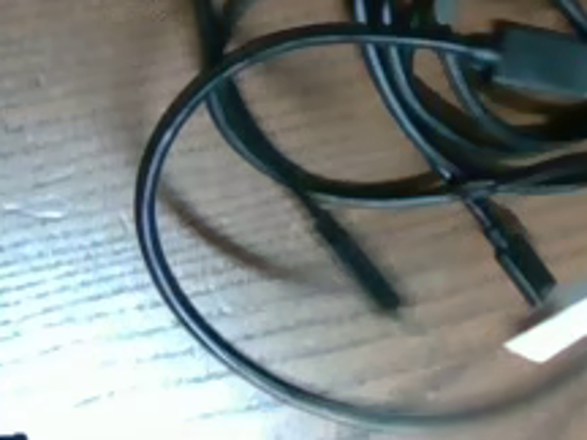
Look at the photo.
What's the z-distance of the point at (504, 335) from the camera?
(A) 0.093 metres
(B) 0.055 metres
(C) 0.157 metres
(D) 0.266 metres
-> (D) 0.266 metres
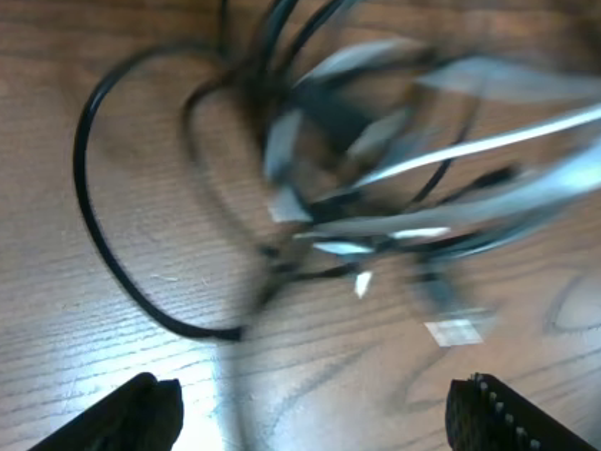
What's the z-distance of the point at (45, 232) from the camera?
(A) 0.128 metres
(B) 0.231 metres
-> (B) 0.231 metres
